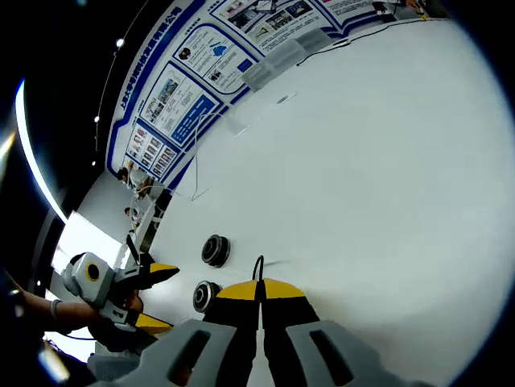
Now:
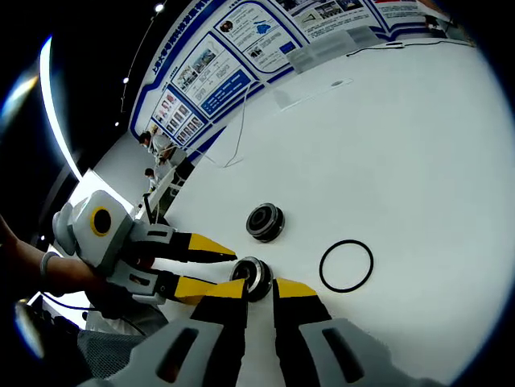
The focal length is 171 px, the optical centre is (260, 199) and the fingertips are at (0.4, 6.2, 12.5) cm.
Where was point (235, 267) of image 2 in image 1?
[195, 289]
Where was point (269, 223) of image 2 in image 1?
[215, 251]
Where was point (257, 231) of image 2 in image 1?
[208, 259]
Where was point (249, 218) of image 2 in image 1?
[203, 249]
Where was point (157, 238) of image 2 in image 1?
[131, 274]
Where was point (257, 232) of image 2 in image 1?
[208, 260]
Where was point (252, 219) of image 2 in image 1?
[204, 249]
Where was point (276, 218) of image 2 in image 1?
[220, 246]
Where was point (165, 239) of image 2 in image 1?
[136, 273]
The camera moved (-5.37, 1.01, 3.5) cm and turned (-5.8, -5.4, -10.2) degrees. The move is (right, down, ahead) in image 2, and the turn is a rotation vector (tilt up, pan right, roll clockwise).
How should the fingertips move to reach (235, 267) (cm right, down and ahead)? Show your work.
Match in image 1: (195, 289)
Lens distortion: too large to triangulate
Depth: about 16.3 cm
Right of the camera: about -2.6 cm
Down from the camera: about 6.9 cm
From the fingertips = (right, down, depth) - fingertips = (-2.6, 6.9, 16.3) - (0.4, 6.2, 12.5) = (-3.0, 0.7, 3.8) cm
Between the fingers? no
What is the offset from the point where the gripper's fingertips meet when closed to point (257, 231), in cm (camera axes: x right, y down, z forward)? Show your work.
Match in image 1: (208, 259)
Lens distortion: too large to triangulate
Depth: about 17.6 cm
Right of the camera = (x - centre x) * depth / focal length = (257 - 260) * 17.6 / 171 = -0.3 cm
Down from the camera = (y - centre y) * depth / focal length = (231 - 199) * 17.6 / 171 = 3.3 cm
From the fingertips = (right, down, depth) - fingertips = (-0.3, 3.3, 17.6) - (0.4, 6.2, 12.5) = (-0.7, -2.9, 5.1) cm
Between the fingers? no
